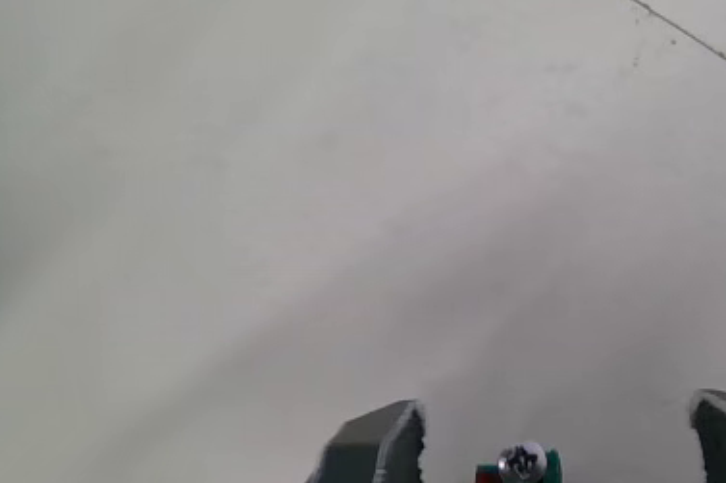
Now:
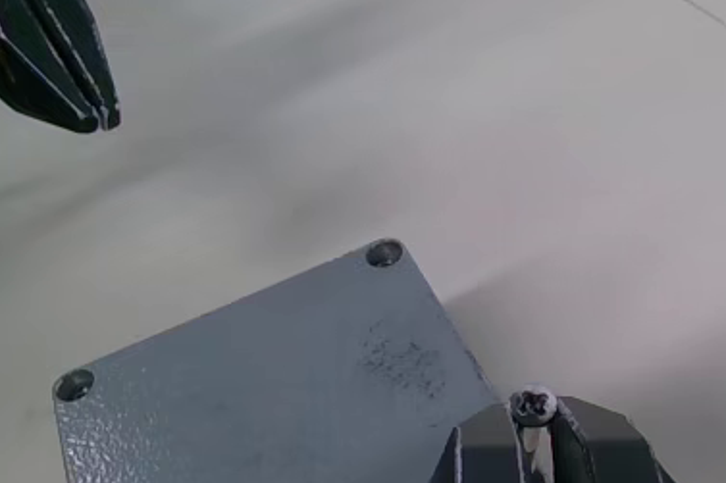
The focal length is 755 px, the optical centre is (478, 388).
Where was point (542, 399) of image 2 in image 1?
on the gripper
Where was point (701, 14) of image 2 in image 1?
out of view
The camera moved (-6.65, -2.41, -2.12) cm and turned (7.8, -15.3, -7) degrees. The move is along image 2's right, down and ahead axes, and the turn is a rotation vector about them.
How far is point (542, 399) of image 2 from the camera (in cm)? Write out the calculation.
In image 1: it moves with the camera, so can't triangulate
Estimated depth ≈ 9.9 cm
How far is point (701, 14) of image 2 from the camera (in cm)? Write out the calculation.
In image 1: out of view, so can't triangulate
Estimated depth ≈ 30.7 cm
